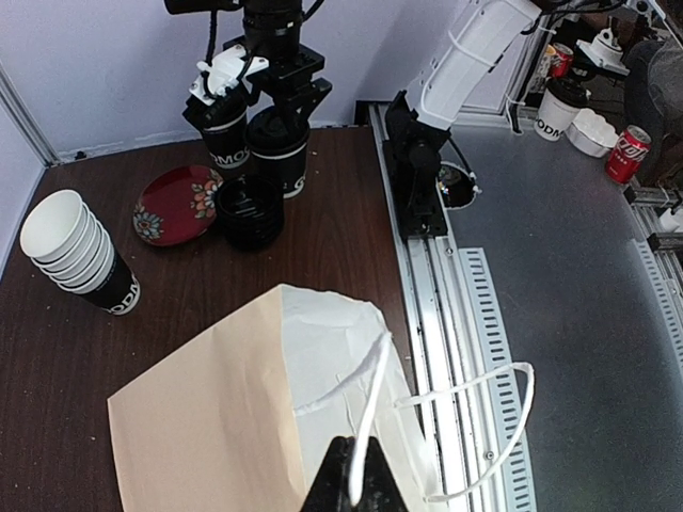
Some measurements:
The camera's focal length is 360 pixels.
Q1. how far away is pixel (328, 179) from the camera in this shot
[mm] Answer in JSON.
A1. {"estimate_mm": 549}

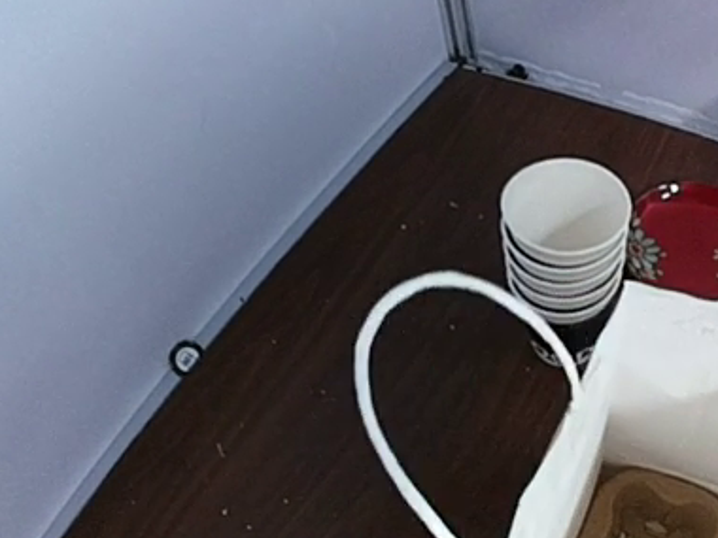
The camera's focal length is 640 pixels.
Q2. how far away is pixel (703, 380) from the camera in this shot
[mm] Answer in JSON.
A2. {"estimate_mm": 278}

